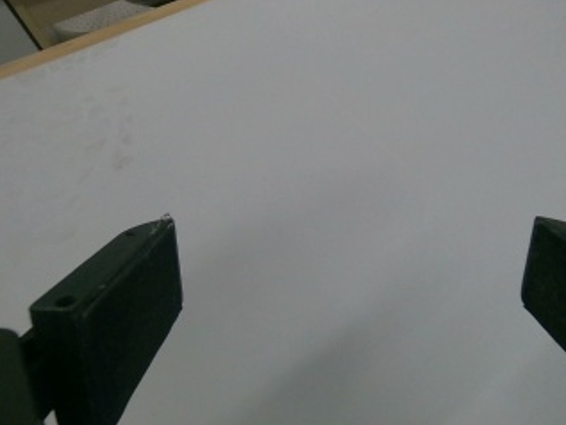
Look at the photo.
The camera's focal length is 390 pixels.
The picture puts point (9, 25) at a depth of 1.146 meters.
The picture puts point (2, 177) at a depth of 0.258 meters.
The picture puts point (552, 165) at a depth of 0.185 meters.
The picture puts point (407, 349) at a depth of 0.144 meters.
The picture puts point (27, 22) at a depth of 1.163 meters.
The picture puts point (83, 152) at a depth of 0.261 meters.
The distance separating point (83, 152) and point (552, 165) is roughly 0.277 meters.
